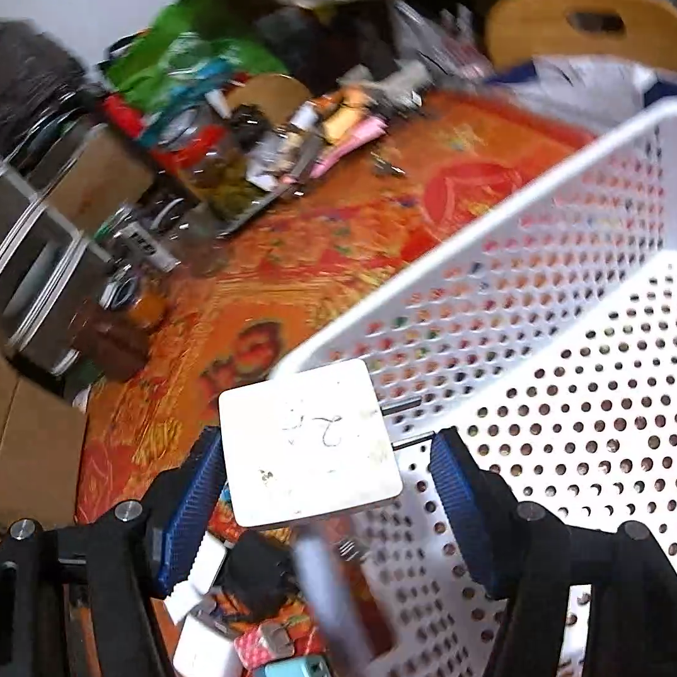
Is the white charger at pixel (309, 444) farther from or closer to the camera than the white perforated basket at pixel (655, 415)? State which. Closer.
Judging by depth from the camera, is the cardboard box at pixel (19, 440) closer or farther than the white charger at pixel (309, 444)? Farther.
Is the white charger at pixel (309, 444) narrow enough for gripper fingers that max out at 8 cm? Yes.
